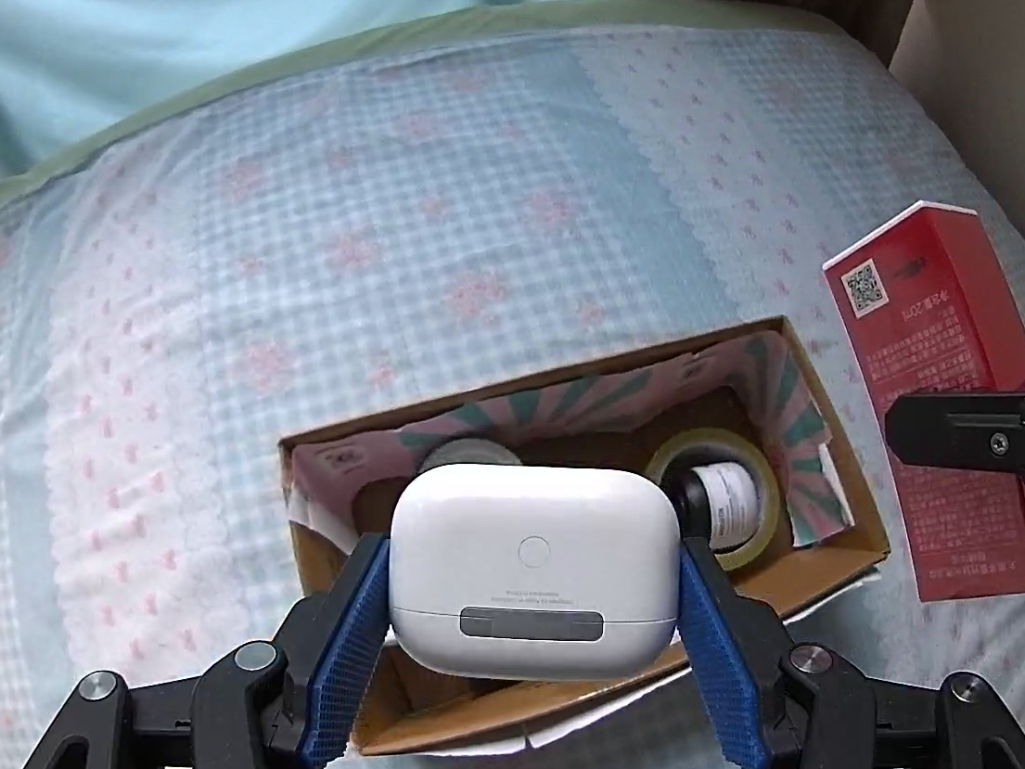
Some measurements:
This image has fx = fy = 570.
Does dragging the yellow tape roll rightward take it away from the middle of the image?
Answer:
yes
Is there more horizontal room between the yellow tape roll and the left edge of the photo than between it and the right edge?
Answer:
yes
